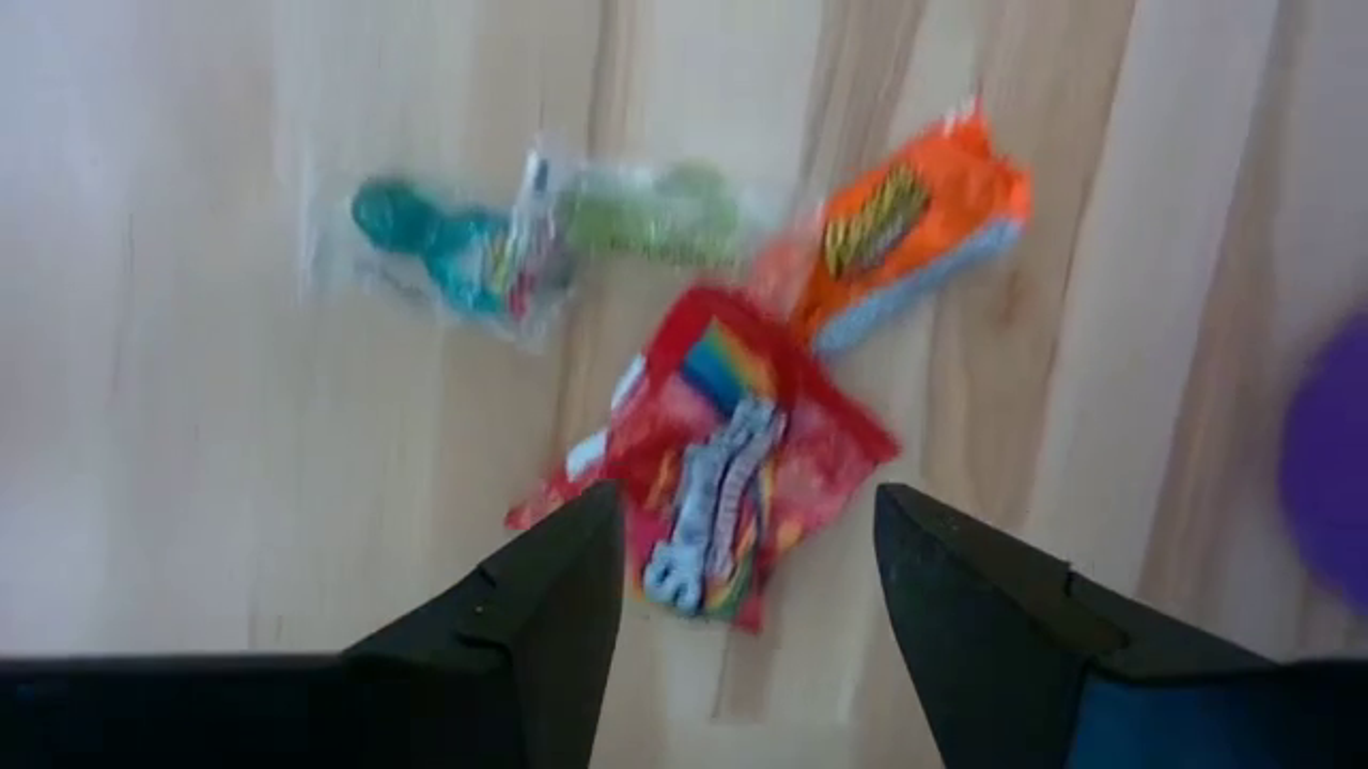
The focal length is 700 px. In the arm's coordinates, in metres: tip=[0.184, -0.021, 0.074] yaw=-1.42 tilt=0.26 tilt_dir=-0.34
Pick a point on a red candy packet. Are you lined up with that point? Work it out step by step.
Red candy packet: pixel (738, 449)
Spot straight below the gripper: (700, 439)
Gap right in the image ≈ 0.010 m
Gap up in the image ≈ -0.003 m
Image right, in the arm's axes = (cos(yaw), sin(yaw)) = (cos(-1.42), sin(-1.42)) = (0.150, -0.989)
Image up, in the arm's axes = (-sin(yaw), cos(yaw)) = (0.989, 0.150)
Move = gap right · image right + gap up · image up = 0.010 · (0.150, -0.989) + (-0.003) · (0.989, 0.150) = (-0.001, -0.010) m
New position = tip + move = (0.184, -0.021) + (-0.001, -0.010) = (0.183, -0.031) m
Length of the move = √((-0.001)² + (-0.010)²) = 0.010 m
Lined up (within 0.02 m)? 0.010 < 0.02, so yes
